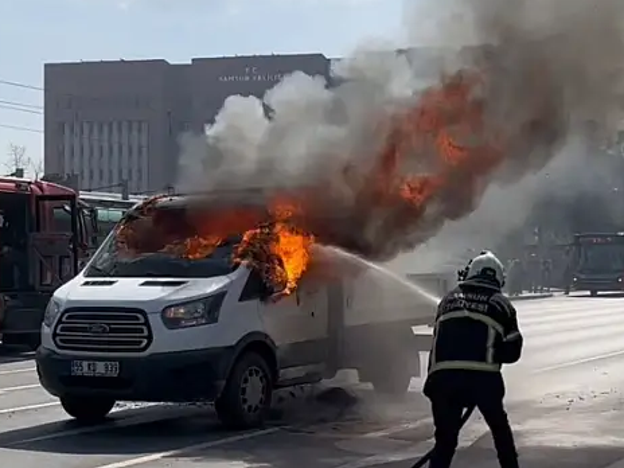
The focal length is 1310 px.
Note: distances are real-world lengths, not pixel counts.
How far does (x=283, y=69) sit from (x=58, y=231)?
123 feet

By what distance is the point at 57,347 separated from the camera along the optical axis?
458 inches

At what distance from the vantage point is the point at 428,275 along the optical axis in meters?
15.3

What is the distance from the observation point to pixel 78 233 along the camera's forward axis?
74.6 ft

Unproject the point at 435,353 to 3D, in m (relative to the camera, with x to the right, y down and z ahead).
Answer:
(0.77, 0.75, 8.19)

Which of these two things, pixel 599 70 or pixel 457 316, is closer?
pixel 457 316

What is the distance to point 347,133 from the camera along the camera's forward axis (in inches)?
557

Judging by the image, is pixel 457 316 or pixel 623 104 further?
pixel 623 104

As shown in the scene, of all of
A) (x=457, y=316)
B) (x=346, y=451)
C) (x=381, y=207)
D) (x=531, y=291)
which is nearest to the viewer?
(x=457, y=316)

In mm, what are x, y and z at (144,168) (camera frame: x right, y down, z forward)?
(-6891, -2675, 54116)

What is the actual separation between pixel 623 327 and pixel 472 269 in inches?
888

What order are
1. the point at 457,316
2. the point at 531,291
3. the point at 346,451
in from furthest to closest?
1. the point at 531,291
2. the point at 346,451
3. the point at 457,316

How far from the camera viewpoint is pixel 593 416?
42.9 feet

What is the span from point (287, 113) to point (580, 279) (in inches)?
1878

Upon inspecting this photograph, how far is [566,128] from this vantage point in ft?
50.1

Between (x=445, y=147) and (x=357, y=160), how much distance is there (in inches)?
44.8

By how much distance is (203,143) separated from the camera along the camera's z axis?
14.5 metres

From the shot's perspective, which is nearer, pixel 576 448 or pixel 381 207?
pixel 576 448

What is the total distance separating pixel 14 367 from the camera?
19176mm

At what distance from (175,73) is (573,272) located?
24.7 meters

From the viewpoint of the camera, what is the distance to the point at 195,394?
11.3m

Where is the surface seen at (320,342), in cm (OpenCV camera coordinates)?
(9, 107, 1294)

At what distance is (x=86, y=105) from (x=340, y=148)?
180 feet
